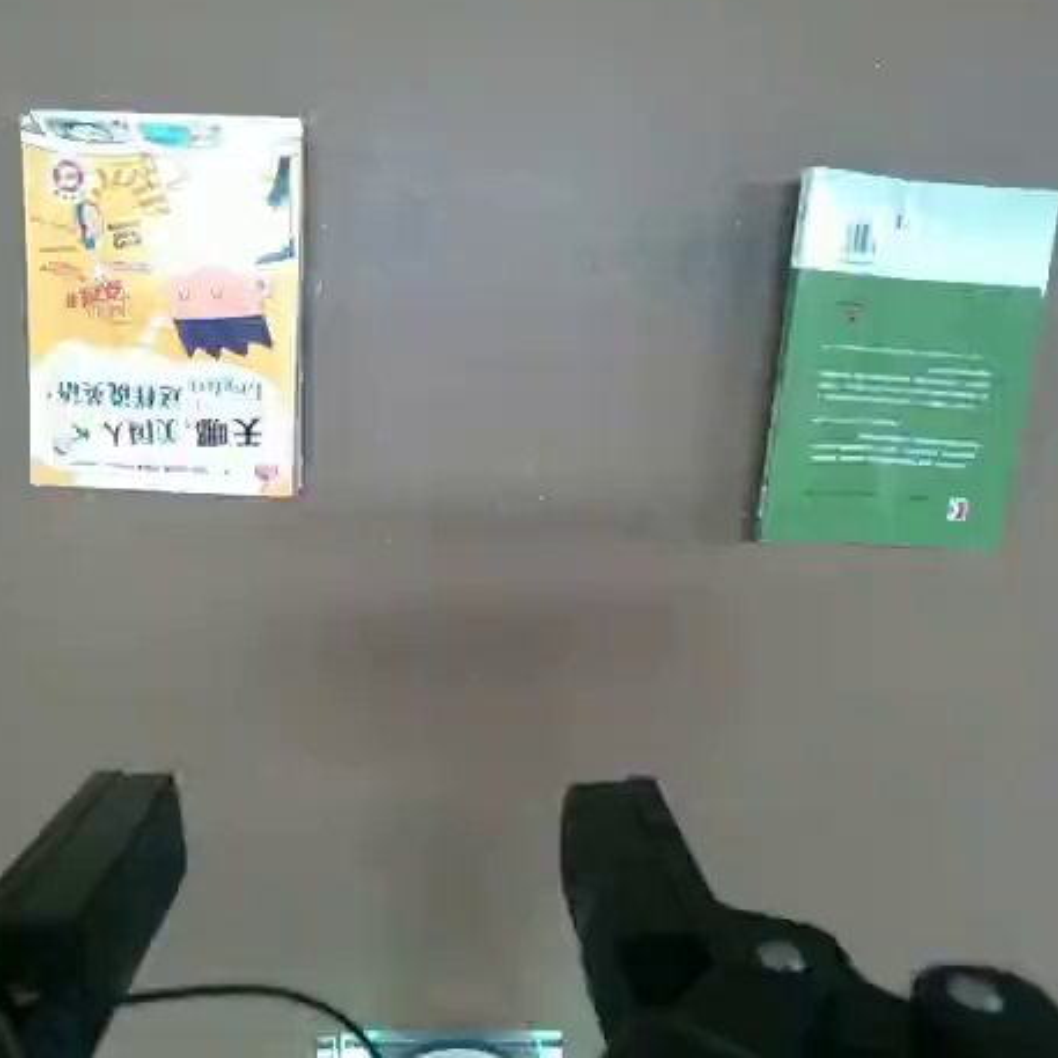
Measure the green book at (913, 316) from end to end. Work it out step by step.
Real size ≈ 23.4 cm
Opposite edges: (884, 542), (931, 184)
Apparent size = √((931 − 884)² + (542 − 184)²) = 361 px
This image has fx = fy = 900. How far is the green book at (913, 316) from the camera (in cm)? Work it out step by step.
Depth = focal length × real size ÷ apparent size = 900 × 23.4 ÷ 361 = 58.3 cm
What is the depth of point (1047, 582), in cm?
63.2
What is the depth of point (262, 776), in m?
0.660
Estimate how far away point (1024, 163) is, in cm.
58.0
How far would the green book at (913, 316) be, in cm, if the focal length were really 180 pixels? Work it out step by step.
Depth = focal length × real size ÷ apparent size = 180 × 23.4 ÷ 361 = 11.7 cm
